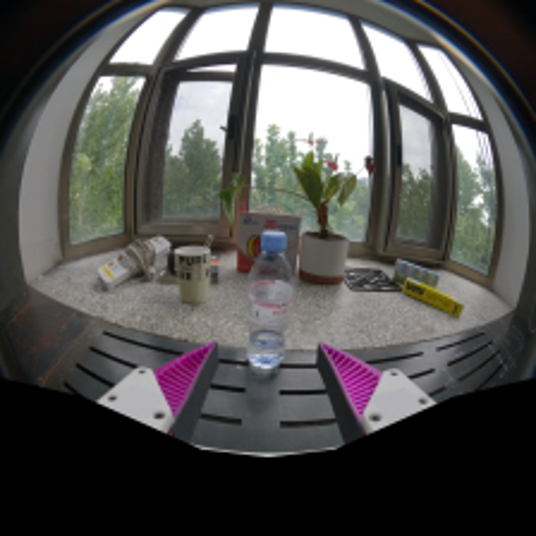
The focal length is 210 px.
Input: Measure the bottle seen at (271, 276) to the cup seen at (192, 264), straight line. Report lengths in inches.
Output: about 10.6 inches
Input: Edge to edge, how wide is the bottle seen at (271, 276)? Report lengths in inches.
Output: about 2.1 inches
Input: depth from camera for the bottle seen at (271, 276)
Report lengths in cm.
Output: about 26.3 centimetres
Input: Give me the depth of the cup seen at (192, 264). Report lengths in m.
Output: about 0.463 metres
